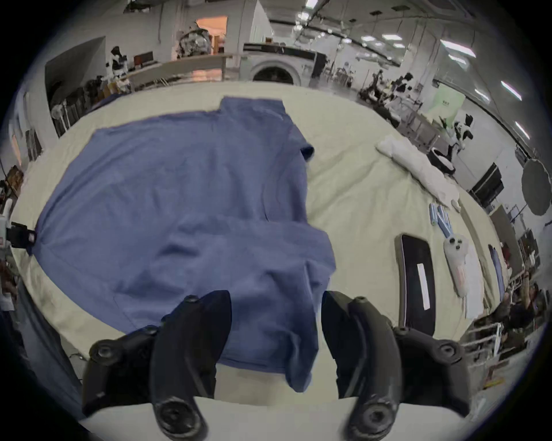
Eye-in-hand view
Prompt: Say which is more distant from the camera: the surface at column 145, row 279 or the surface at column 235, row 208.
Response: the surface at column 235, row 208

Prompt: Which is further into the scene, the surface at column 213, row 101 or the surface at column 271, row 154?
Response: the surface at column 213, row 101

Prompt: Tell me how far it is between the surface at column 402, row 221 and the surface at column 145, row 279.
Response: 37.4 cm

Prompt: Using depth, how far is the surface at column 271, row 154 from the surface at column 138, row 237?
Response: 22.7 cm

